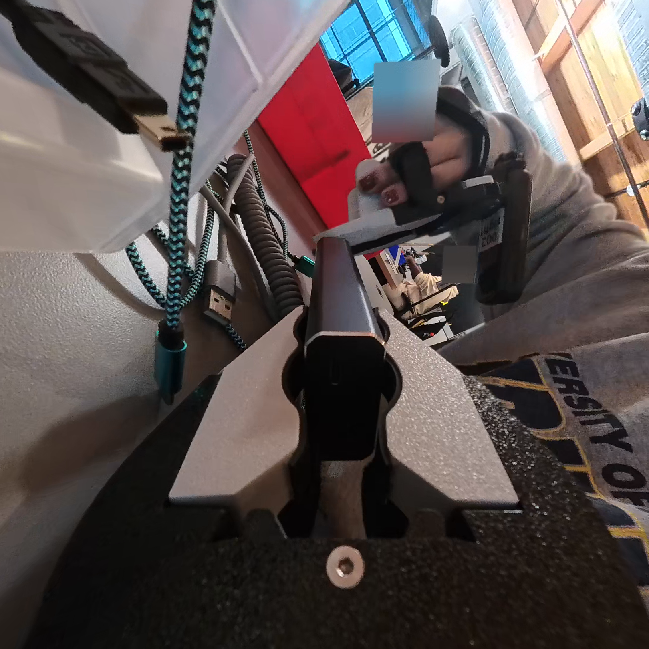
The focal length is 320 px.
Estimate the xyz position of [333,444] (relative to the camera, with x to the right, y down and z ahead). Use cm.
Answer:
(0.3, 4.1, 10.7)

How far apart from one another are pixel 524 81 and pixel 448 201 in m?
5.198

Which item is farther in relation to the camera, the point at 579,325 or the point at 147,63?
the point at 579,325

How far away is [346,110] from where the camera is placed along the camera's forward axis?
39.9 centimetres

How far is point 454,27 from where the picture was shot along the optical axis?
185.28 inches

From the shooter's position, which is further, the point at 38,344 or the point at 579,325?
the point at 579,325

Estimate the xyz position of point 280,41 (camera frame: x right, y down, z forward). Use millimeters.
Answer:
(-8, -52, 64)

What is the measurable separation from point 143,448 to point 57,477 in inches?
0.78

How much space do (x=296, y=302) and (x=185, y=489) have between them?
0.144m

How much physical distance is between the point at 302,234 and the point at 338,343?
285 millimetres

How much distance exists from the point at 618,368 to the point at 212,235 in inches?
12.32

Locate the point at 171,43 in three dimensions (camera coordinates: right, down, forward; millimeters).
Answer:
(-30, -55, 69)

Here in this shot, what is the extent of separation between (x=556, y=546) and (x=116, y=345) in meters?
0.120

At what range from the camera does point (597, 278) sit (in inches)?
12.32

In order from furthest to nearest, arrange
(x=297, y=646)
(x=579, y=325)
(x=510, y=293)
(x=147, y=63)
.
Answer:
1. (x=579, y=325)
2. (x=510, y=293)
3. (x=147, y=63)
4. (x=297, y=646)

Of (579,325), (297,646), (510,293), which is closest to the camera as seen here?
(297,646)

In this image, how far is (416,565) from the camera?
0.153 feet

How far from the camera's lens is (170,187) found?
2.83 inches

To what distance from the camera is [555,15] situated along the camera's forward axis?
382.1 centimetres

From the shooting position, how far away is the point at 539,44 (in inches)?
169.00

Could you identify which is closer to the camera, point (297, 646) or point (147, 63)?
point (297, 646)

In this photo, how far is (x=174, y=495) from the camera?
6.3 centimetres

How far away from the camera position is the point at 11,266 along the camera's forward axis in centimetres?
8.8
